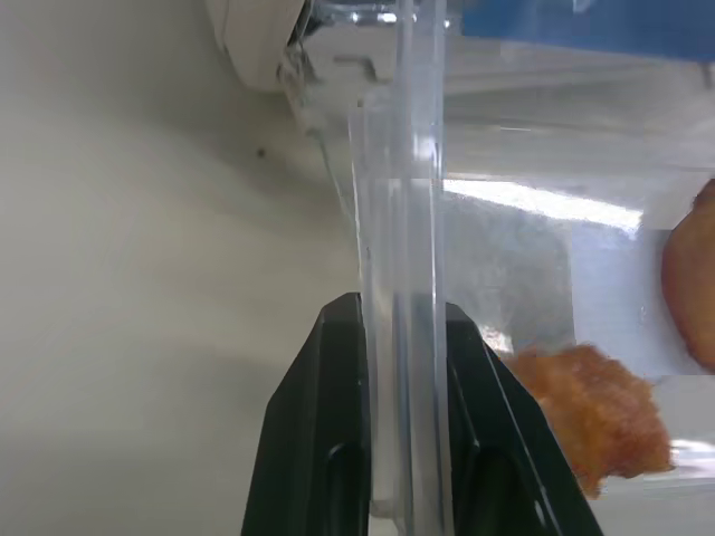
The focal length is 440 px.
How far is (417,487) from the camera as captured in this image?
2.70 inches

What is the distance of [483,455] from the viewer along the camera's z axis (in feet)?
0.199

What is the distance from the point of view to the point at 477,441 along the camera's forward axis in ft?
0.199

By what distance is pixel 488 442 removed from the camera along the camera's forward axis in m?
0.061

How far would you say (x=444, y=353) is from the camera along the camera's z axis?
0.238 feet

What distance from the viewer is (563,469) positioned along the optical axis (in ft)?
0.191

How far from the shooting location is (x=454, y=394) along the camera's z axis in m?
0.068

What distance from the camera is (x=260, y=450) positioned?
0.062 metres

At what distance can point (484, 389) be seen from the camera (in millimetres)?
68
